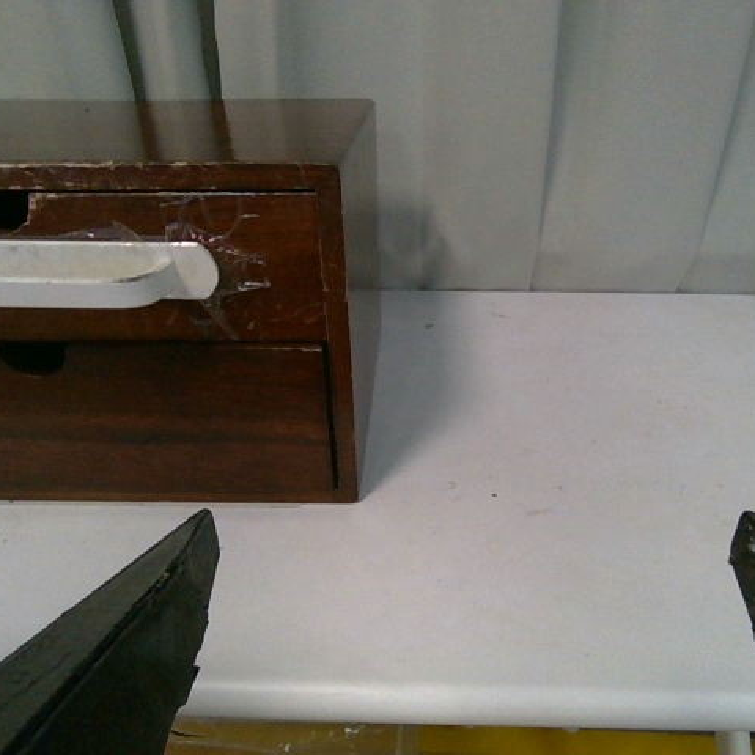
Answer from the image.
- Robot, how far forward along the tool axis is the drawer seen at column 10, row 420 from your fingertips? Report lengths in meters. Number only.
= 0.225
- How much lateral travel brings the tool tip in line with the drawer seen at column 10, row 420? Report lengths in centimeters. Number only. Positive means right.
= -24.1
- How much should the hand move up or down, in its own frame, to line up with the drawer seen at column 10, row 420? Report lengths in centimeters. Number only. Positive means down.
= 12.9
